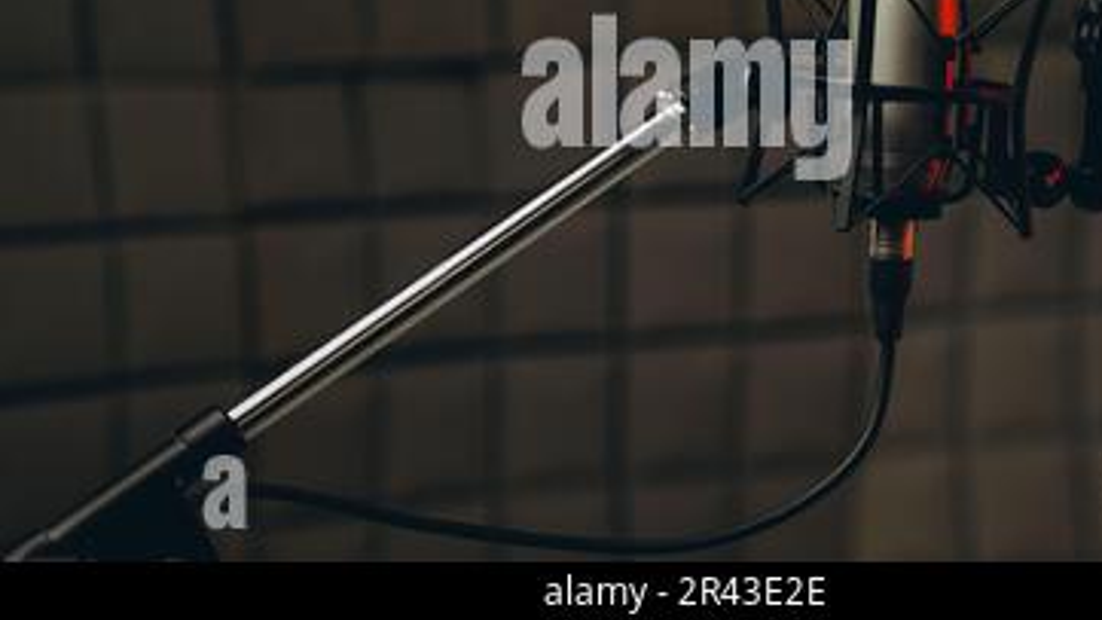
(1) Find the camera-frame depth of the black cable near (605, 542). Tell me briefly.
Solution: Approximately 1.41 m.
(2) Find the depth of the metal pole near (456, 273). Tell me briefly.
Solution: Approximately 1.24 m.
